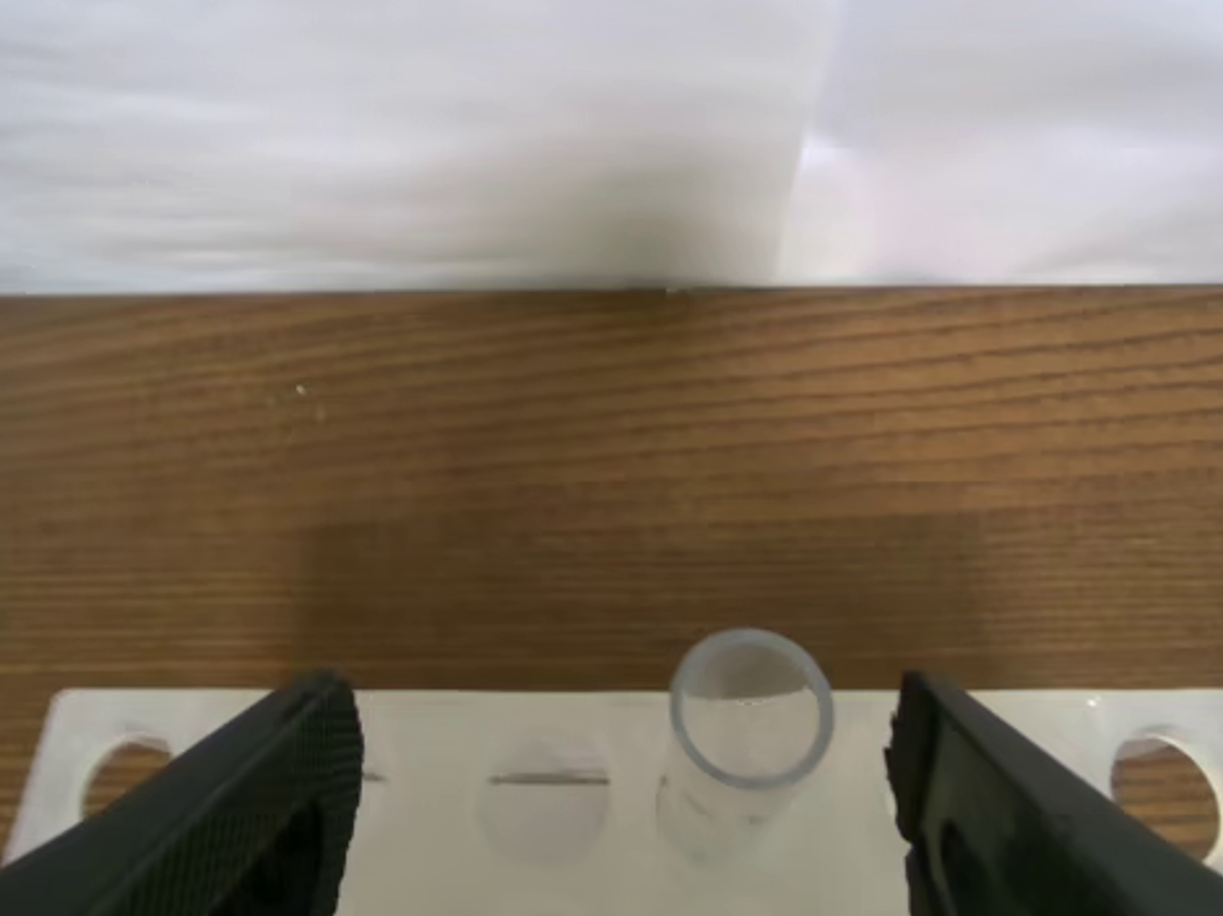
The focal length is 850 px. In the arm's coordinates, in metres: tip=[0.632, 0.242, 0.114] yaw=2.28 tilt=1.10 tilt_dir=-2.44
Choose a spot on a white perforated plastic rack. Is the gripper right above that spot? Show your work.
White perforated plastic rack: at (511, 776)
Going straight down, the gripper lands at: (639, 754)
Offset right in the picture: about -0.018 m
Offset up in the picture: about -0.003 m
Picture right, in the arm's axes = (cos(yaw), sin(yaw)) = (cos(2.28), sin(2.28)) = (-0.651, 0.759)
Picture up, in the arm's axes = (-sin(yaw), cos(yaw)) = (-0.759, -0.651)
Move = offset right * picture right + offset up * picture up = -0.018 * (-0.651, 0.759) + (-0.003) * (-0.759, -0.651) = (0.014, -0.012) m
Goal = tip + move = (0.632, 0.242) + (0.014, -0.012) = (0.646, 0.230) m
Length of the move = sqrt(0.014^2 + (-0.012)^2) = 0.018 m
Lined up (within 0.02 m)? 0.018 < 0.02, so yes
